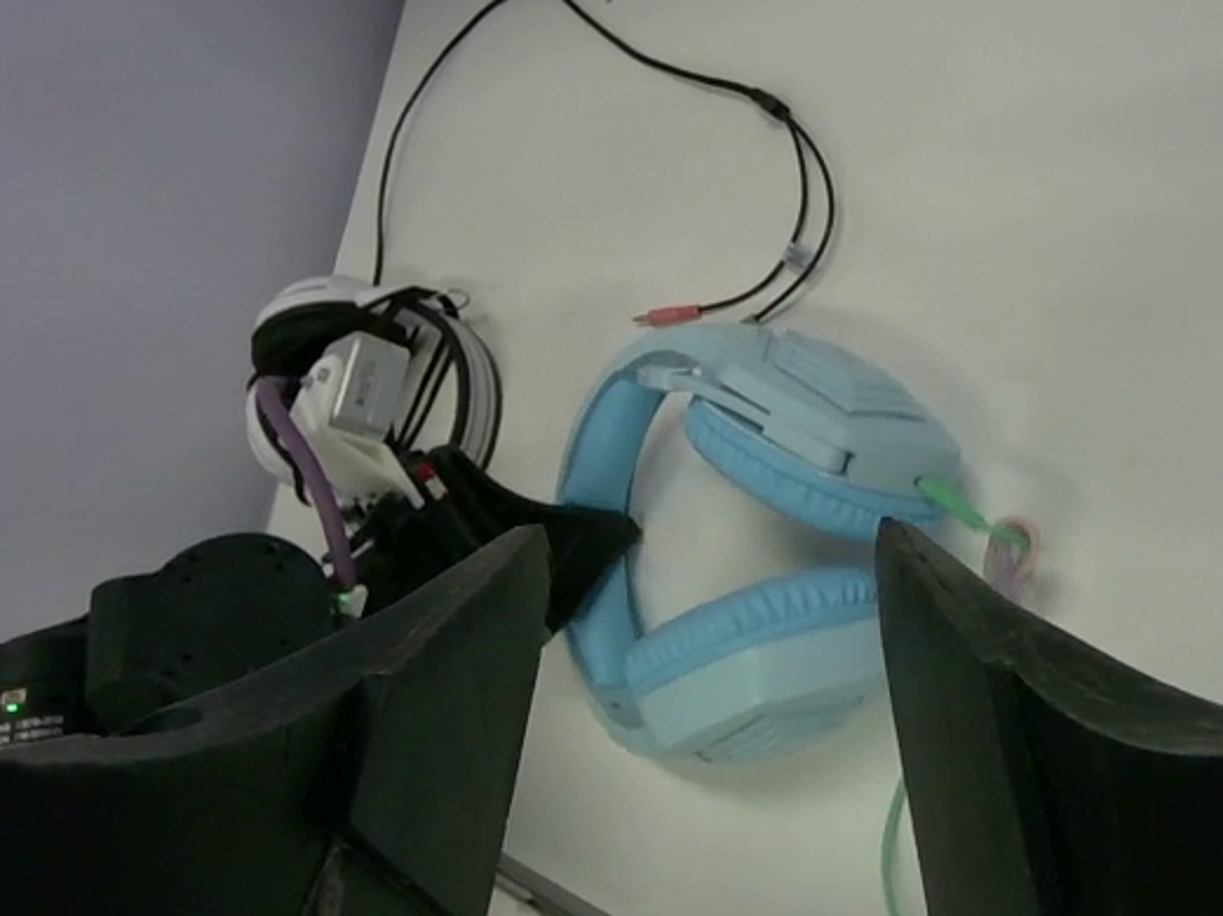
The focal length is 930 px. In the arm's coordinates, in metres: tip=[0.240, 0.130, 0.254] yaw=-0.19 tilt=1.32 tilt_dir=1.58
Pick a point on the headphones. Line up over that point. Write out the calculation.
Headphones: at (803, 423)
Where the gripper would land: (1154, 665)
Error right in the image ≈ -0.082 m
Error up in the image ≈ 0.084 m
Image right, in the arm's axes = (cos(yaw), sin(yaw)) = (cos(-0.19), sin(-0.19)) = (0.982, -0.189)
Image up, in the arm's axes = (-sin(yaw), cos(yaw)) = (0.189, 0.982)
Move = error right × image right + error up × image up = -0.082 × (0.982, -0.189) + 0.084 × (0.189, 0.982) = (-0.065, 0.098) m
New position = tip + move = (0.240, 0.130) + (-0.065, 0.098) = (0.175, 0.228) m
Length of the move = √((-0.065)² + 0.098²) = 0.118 m
Lined up before moving (within 0.02 m)? 0.118 ≥ 0.02, so no
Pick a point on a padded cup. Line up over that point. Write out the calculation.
Padded cup: at (757, 466)
Where the gripper would land: (1154, 665)
Error right in the image ≈ -0.102 m
Error up in the image ≈ 0.072 m
Image right, in the arm's axes = (cos(yaw), sin(yaw)) = (cos(-0.19), sin(-0.19)) = (0.982, -0.189)
Image up, in the arm's axes = (-sin(yaw), cos(yaw)) = (0.189, 0.982)
Move = error right × image right + error up × image up = -0.102 × (0.982, -0.189) + 0.072 × (0.189, 0.982) = (-0.087, 0.090) m
New position = tip + move = (0.240, 0.130) + (-0.087, 0.090) = (0.153, 0.220) m
Length of the move = √((-0.087)² + 0.090²) = 0.125 m
Lined up before moving (within 0.02 m)? 0.125 ≥ 0.02, so no
